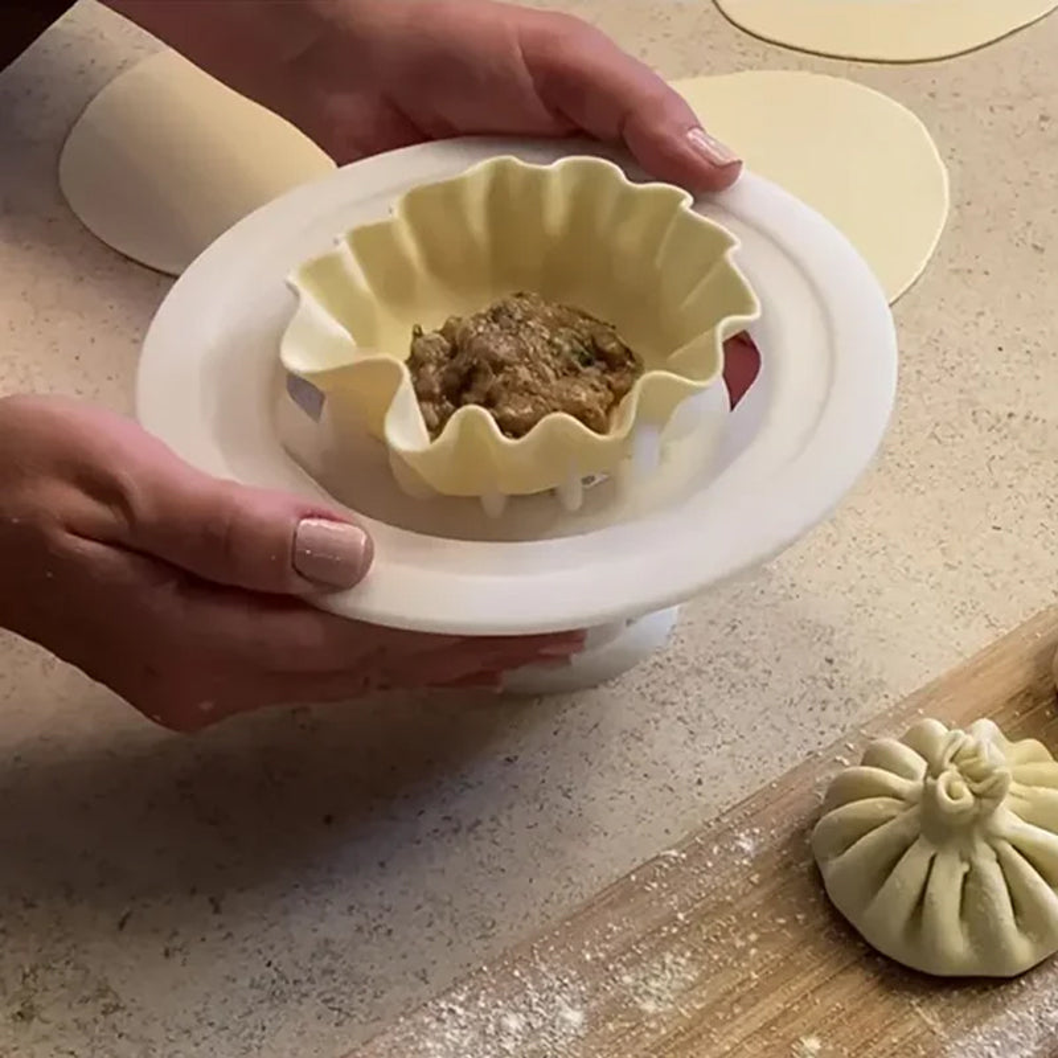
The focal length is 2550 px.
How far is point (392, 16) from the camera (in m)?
0.685
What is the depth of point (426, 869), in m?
0.599
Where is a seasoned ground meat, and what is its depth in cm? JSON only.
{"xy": [521, 365], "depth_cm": 58.5}
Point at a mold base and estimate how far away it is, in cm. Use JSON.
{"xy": [599, 656], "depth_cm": 62.6}
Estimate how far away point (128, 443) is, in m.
0.564
